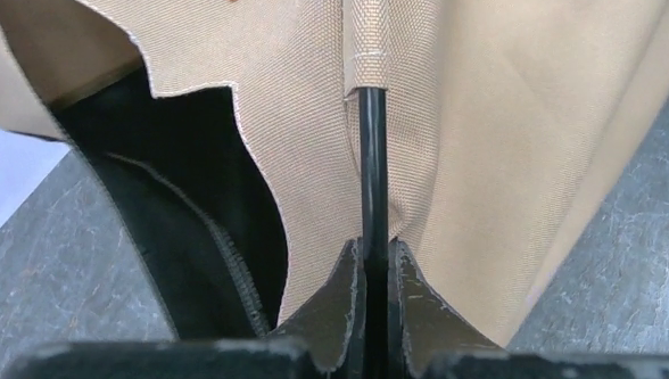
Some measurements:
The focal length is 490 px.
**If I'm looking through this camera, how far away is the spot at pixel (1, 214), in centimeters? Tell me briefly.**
Maybe 63.9 cm.

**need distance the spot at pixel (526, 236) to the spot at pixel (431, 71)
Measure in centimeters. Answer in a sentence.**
The distance is about 8.6 cm.

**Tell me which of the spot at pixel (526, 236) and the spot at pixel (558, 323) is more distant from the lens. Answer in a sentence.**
I'd go with the spot at pixel (558, 323).

